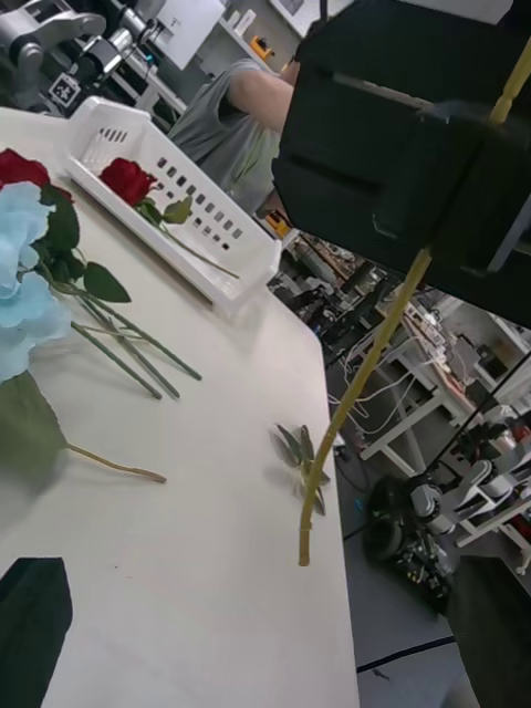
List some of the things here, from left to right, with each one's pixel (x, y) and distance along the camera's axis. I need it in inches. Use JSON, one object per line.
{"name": "light blue artificial flower", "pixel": [32, 316], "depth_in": 10.1}
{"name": "white plastic basket", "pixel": [102, 131], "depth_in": 27.0}
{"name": "red artificial rose", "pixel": [124, 177], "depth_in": 25.7}

